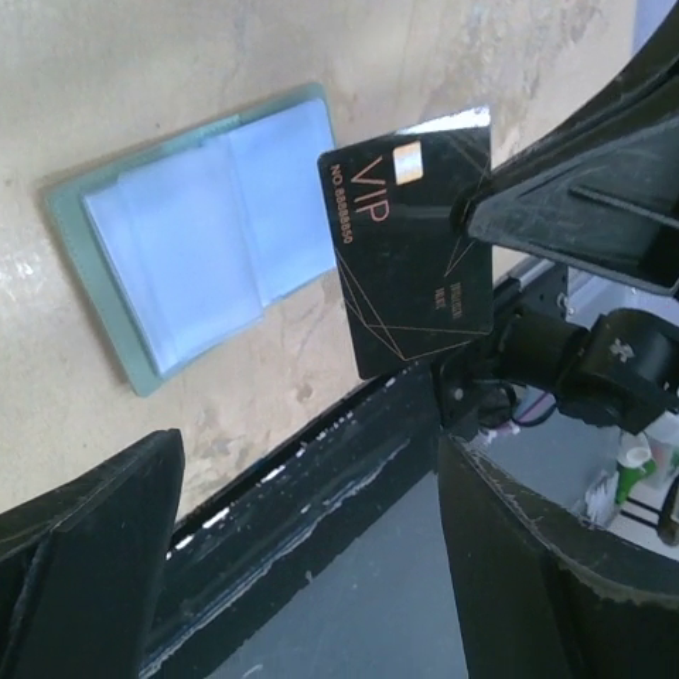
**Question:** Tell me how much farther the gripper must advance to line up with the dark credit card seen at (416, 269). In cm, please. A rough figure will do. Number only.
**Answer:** 6

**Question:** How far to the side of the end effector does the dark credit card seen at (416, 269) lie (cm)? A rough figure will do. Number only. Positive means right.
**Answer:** 3

